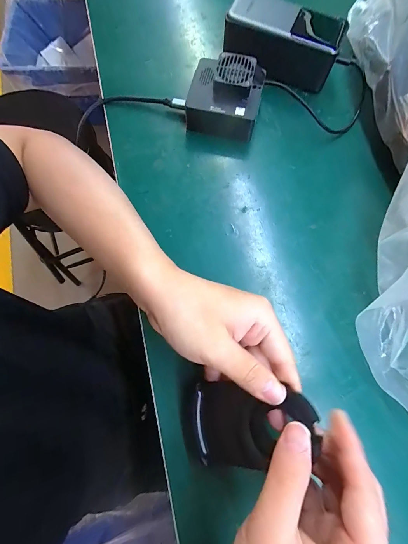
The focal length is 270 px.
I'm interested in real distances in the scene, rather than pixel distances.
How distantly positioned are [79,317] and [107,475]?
0.774ft

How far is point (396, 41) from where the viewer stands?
10.99 inches

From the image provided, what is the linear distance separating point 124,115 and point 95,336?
313mm

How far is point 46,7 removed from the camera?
1.272 m

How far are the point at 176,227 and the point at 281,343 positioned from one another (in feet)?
0.530

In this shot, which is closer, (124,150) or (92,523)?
(124,150)

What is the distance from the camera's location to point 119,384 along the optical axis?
418 mm

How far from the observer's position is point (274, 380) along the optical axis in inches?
7.18

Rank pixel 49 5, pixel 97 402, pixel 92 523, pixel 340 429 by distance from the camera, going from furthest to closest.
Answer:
pixel 49 5, pixel 92 523, pixel 97 402, pixel 340 429

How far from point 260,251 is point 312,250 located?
5.5 centimetres

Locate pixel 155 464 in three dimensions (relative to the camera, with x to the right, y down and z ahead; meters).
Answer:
(-0.084, 0.333, 0.466)

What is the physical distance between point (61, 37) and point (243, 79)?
173.8 centimetres

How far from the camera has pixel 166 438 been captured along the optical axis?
23.5 centimetres

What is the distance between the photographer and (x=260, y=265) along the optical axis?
27.5 centimetres

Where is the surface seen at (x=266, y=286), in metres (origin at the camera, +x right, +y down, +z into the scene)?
(0.063, 0.015, 0.269)

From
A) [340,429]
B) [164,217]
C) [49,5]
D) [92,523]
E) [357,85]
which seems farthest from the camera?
[49,5]

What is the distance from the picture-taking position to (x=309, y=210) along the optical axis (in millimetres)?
294

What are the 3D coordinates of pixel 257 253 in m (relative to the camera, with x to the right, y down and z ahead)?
(0.055, -0.019, 0.279)

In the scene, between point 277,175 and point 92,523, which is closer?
point 277,175

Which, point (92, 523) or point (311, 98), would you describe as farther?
point (92, 523)

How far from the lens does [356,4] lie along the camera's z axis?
348 mm

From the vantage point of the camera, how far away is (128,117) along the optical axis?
0.323 metres
